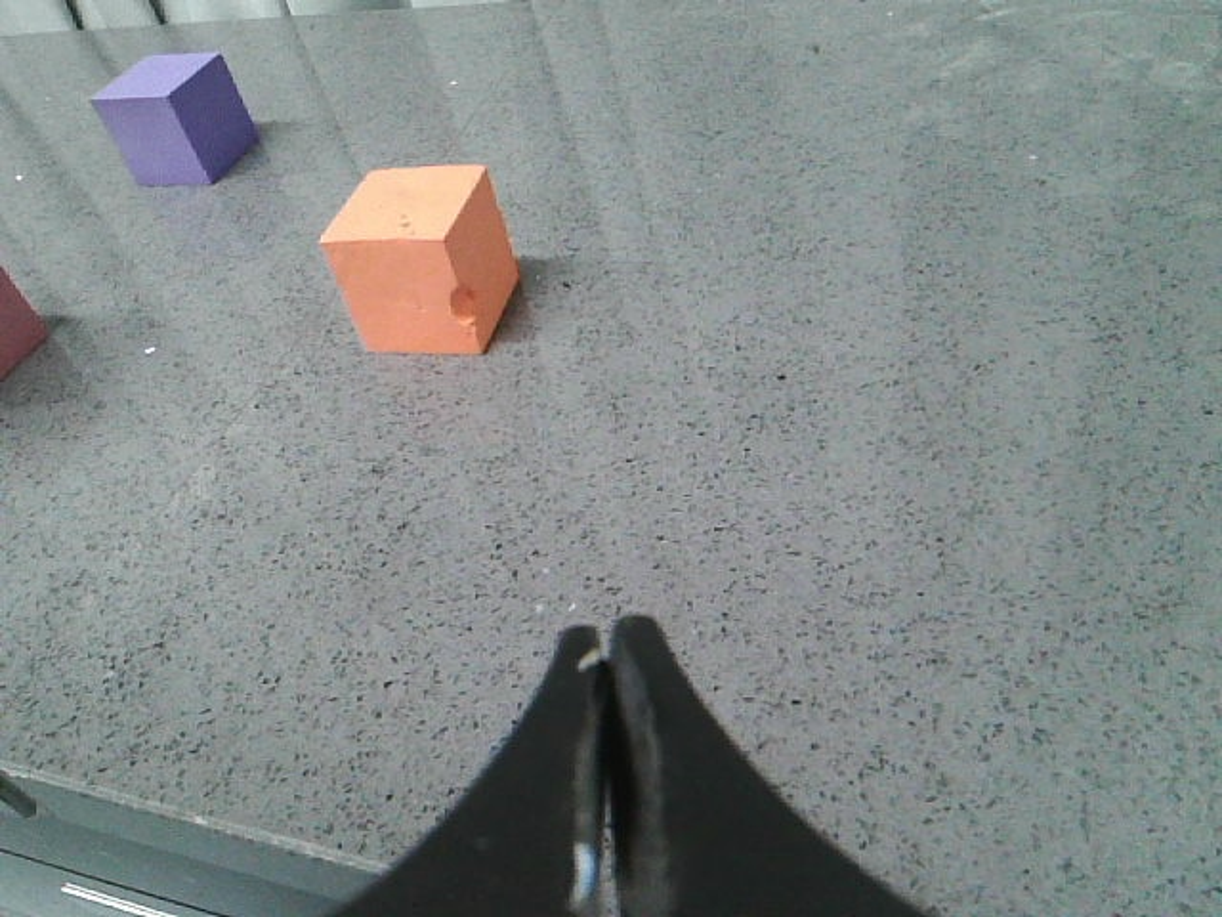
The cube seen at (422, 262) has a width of 3.3 in.
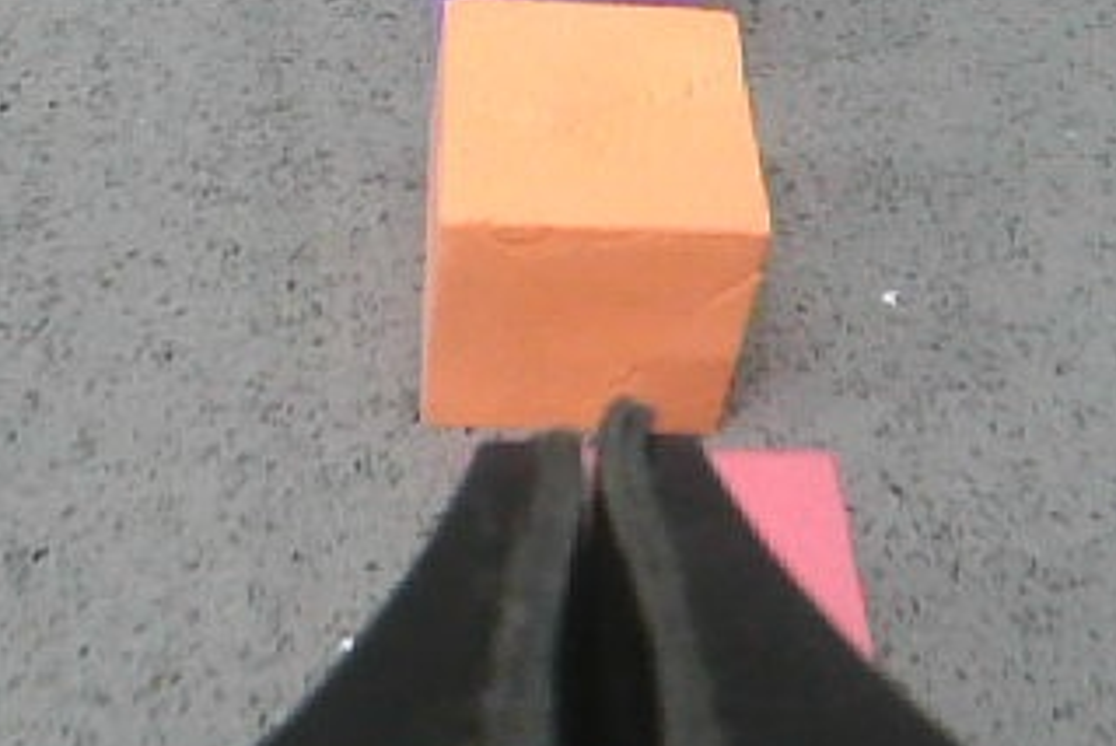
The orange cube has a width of 2.3 in.
